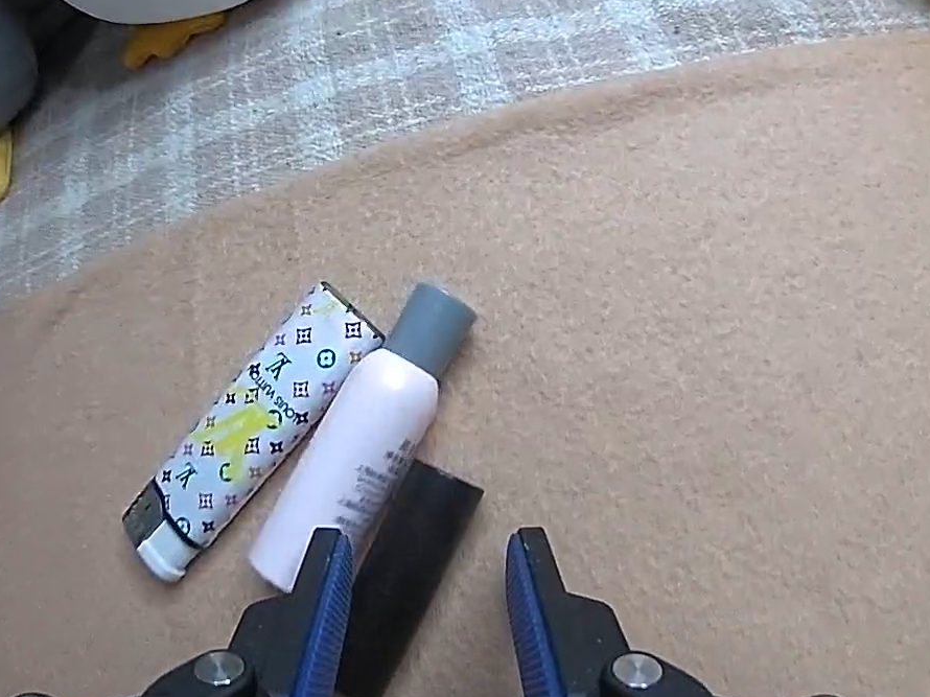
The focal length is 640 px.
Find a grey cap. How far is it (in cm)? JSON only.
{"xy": [432, 327], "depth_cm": 13.0}
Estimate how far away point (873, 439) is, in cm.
11.3
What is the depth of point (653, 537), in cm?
12.3
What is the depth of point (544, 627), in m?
0.088
